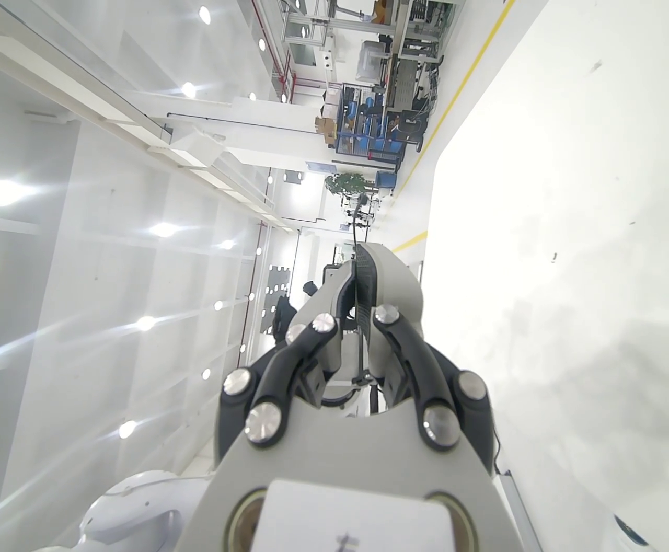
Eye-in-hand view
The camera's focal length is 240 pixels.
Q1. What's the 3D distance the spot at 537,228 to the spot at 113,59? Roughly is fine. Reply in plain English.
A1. I get 5.7m.

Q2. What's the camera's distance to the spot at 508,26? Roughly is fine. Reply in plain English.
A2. Roughly 2.0m.

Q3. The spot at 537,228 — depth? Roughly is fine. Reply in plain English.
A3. Roughly 0.3m from the viewpoint.

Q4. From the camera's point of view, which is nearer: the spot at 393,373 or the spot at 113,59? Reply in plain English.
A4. The spot at 393,373 is nearer.

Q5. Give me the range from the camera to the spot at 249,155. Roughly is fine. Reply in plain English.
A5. The depth is 4.9m.

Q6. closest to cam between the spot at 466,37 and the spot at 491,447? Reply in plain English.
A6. The spot at 491,447 sits closer.

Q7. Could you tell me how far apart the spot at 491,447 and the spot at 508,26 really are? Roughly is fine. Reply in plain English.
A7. They're about 3.0m apart.

